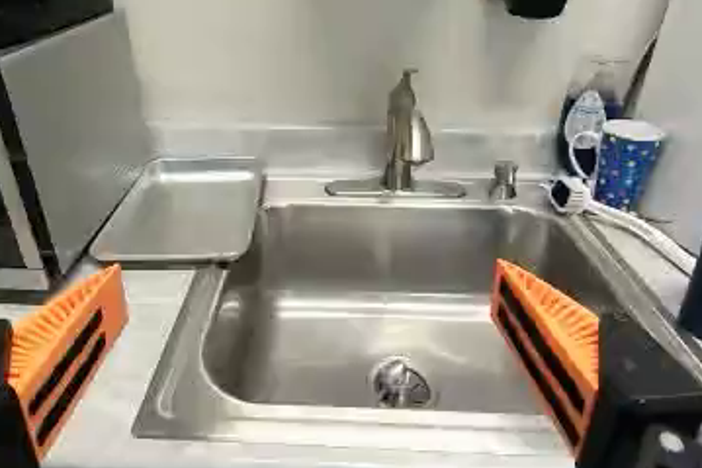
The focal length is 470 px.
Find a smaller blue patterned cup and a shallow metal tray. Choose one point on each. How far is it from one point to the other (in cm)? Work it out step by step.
Smaller blue patterned cup: at (630, 143), depth ≈ 72.7 cm
Shallow metal tray: at (188, 212), depth ≈ 80.1 cm
Difference across the image ≈ 72.1 cm
Depth difference = 80.1 - 72.7 = 7.4 cm
Straight-line distance = √(difference across the image² + depth difference²) = √(72.1² + 7.4²) = 72.5 cm
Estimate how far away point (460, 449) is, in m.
0.437
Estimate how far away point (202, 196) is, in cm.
85.2
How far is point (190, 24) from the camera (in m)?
0.842
